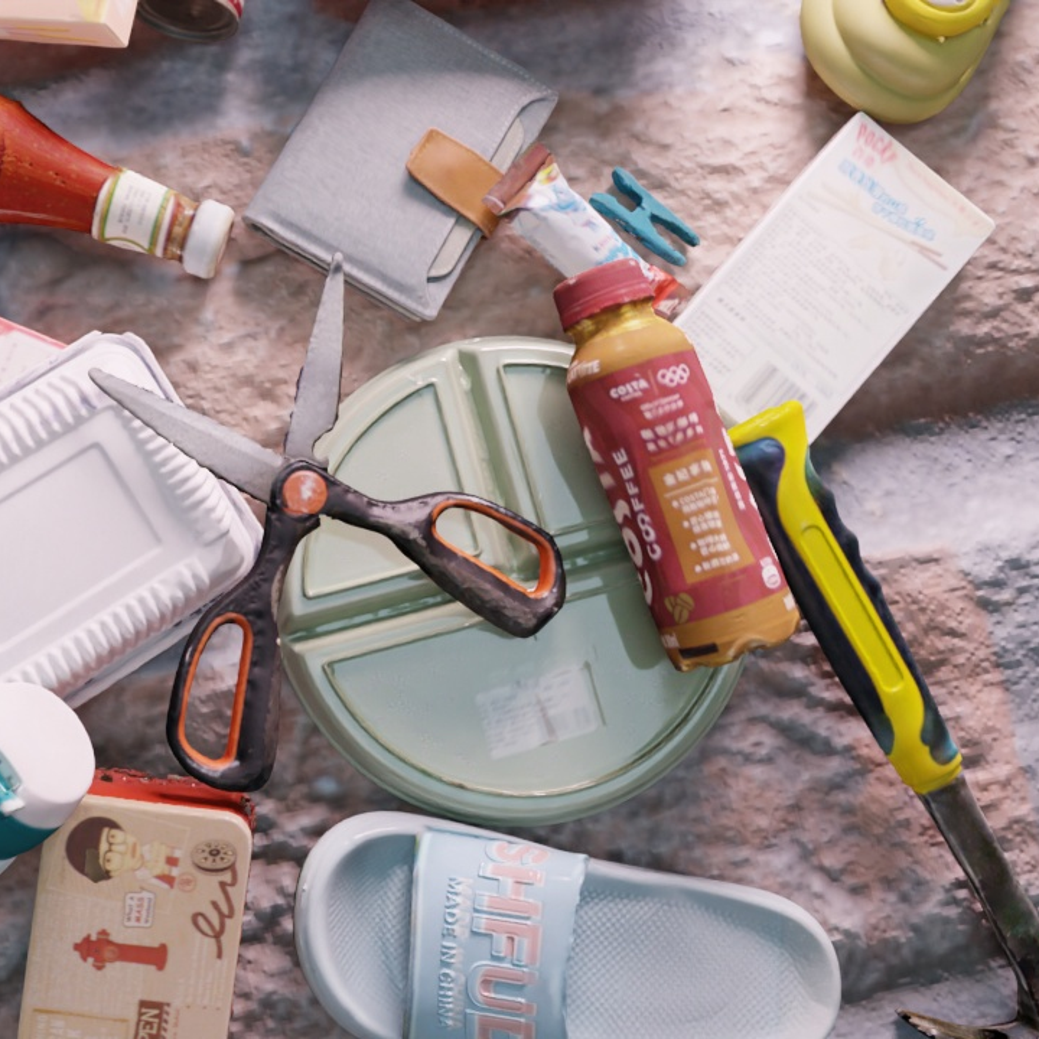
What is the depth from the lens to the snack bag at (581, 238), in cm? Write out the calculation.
Edges: (513, 163), (661, 310)
Physical size parallel to the image plane ~ 9.7 cm
Size in the image = sqrt((661 - 513)**2 + (310 - 163)**2) = 209 px
Focal length ~ 1320 px
Depth = focal length * physical size / size in the image = 1320 * 9.7 / 209 = 61.3 cm
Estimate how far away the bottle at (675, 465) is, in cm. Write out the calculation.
Edges: (589, 269), (738, 658)
Physical size parallel to the image plane ~ 18.0 cm
Size in the image = sqrt((738 - 589)**2 + (658 - 269)**2) = 417 px
Depth = focal length * physical size / size in the image = 1320 * 18.0 / 417 = 57.0 cm
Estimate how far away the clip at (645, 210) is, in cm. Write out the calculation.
Edges: (595, 192), (684, 265)
Physical size parallel to the image plane ~ 5.5 cm
Size in the image = sqrt((684 - 595)**2 + (265 - 192)**2) = 115 px
Depth = focal length * physical size / size in the image = 1320 * 5.5 / 115 = 63.1 cm
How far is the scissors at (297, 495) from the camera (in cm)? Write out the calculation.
Edges: (330, 264), (534, 635)
Physical size parallel to the image plane ~ 17.8 cm
Size in the image = sqrt((534 - 330)**2 + (635 - 264)**2) = 423 px
Depth = focal length * physical size / size in the image = 1320 * 17.8 / 423 = 55.5 cm
